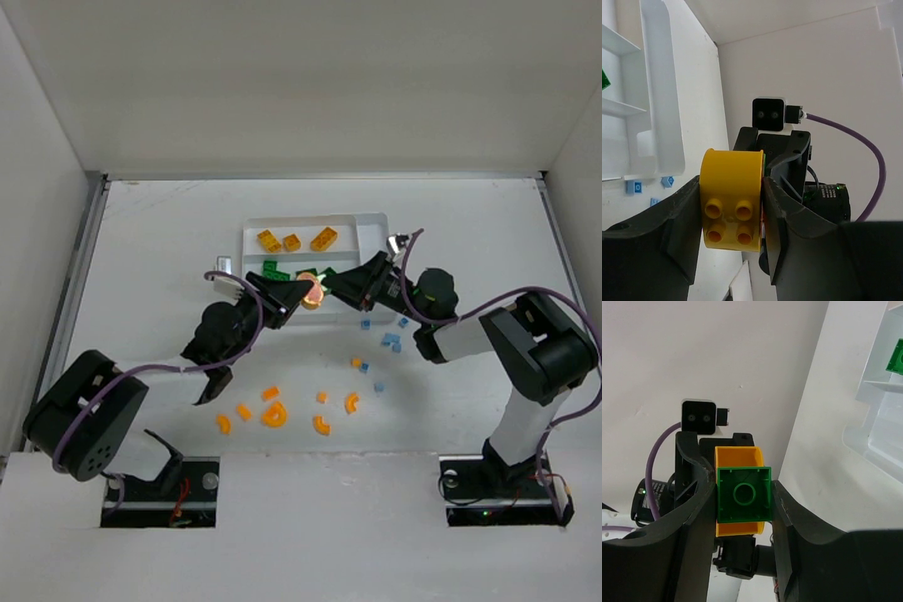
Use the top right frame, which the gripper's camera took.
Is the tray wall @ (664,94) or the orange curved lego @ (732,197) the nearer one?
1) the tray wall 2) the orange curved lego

2

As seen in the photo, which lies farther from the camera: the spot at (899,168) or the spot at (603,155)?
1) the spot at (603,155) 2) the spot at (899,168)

2

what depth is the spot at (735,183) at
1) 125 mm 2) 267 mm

1

